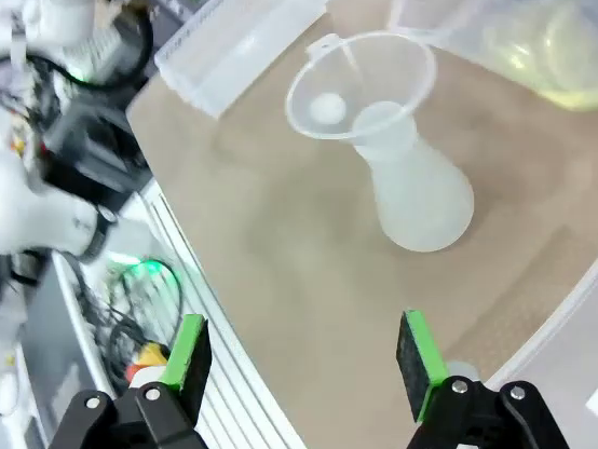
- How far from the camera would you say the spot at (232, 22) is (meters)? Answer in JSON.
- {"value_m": 0.710}
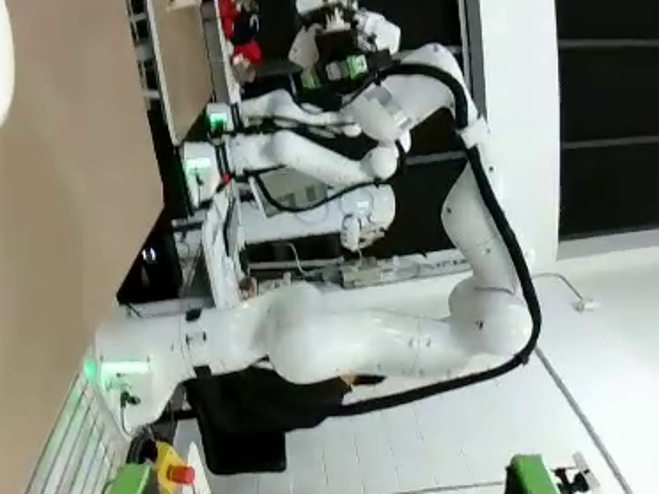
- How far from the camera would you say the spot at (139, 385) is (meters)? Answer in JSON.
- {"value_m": 0.998}
